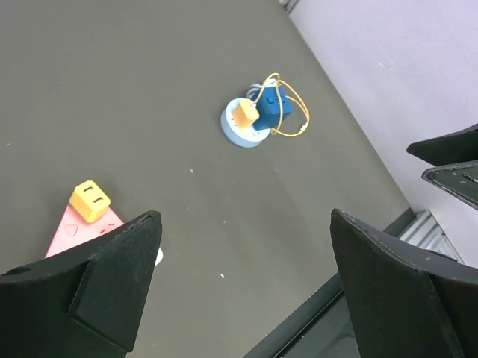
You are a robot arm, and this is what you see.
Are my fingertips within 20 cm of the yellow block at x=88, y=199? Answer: no
